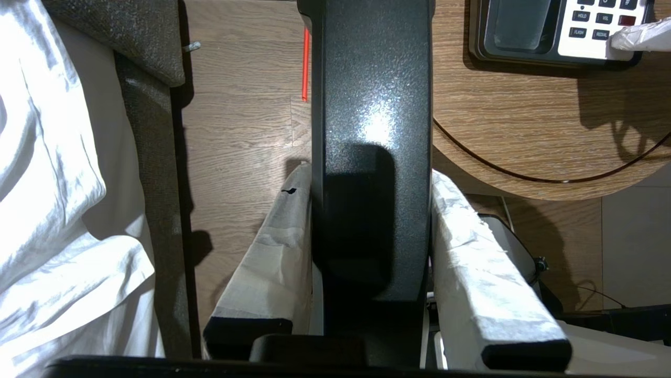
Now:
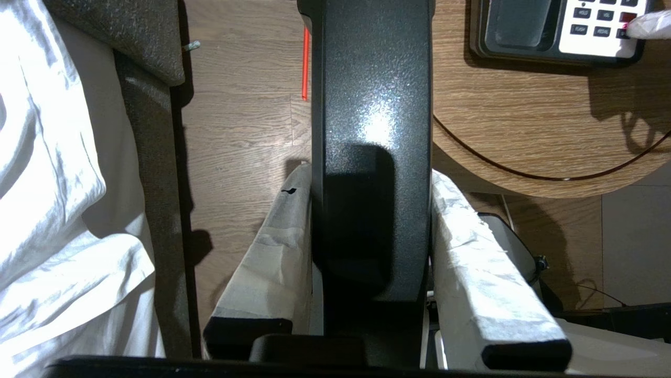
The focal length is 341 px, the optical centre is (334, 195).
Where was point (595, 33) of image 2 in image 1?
[594, 36]
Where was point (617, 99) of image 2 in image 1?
[616, 101]
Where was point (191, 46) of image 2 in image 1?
[191, 47]
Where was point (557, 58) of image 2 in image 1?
[556, 60]
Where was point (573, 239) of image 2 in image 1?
[573, 240]
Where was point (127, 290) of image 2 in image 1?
[126, 291]
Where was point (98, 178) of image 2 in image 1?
[98, 180]
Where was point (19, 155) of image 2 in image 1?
[19, 157]
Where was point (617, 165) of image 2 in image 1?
[616, 167]
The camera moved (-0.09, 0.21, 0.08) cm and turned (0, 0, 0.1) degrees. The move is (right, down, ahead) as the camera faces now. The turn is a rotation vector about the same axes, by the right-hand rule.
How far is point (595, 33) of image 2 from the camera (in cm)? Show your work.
Match in image 1: (594, 36)
Lens distortion: small
Without the rotation = (594, 36) rotated by (0, 0, -0.1) degrees = (594, 36)
Disparity in y = 36 − 33 = 3 px, too small to triangulate
Estimated depth ≈ 30.0 cm
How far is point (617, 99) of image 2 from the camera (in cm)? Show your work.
Match in image 1: (616, 101)
Lens distortion: small
Without the rotation = (616, 101) rotated by (0, 0, -0.1) degrees = (616, 101)
Disparity in y = 101 − 99 = 2 px, too small to triangulate
Estimated depth ≈ 34.5 cm
